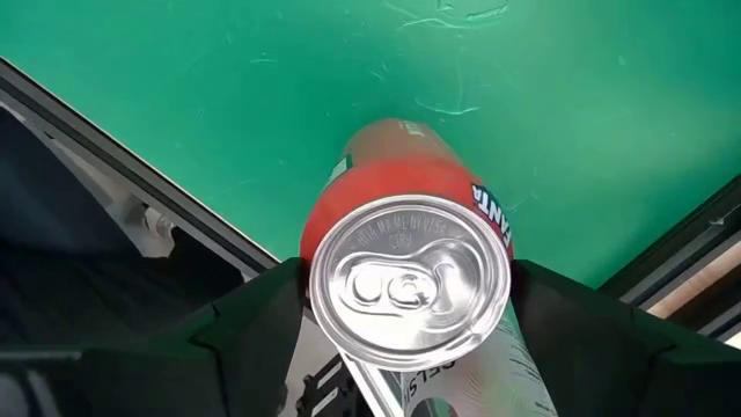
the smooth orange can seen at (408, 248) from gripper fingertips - 15 millimetres
